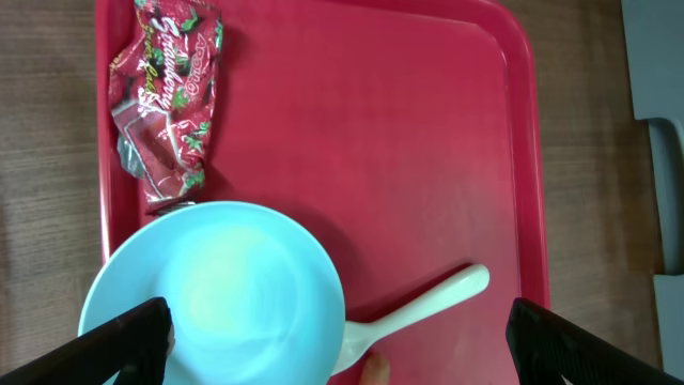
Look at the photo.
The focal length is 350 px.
### If the gripper moves 40 cm in the direction it points, is it still short of the red tray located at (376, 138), or not?
No

### Distance and direction, both horizontal and vertical, from the gripper's aim to the red candy wrapper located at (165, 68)?
Left by 9.8 cm, then up by 5.0 cm

### How far do I need to slide sideways to line up with the white spoon?
Right by 8.9 cm

### What's the along-axis gap between the gripper tips and the red candy wrapper?
Roughly 13.1 cm

### does the gripper need to shift left to line up with the pale blue bowl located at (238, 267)
Yes

### Does the end effector need a leftward or rightward shift to align with the red tray?
Right

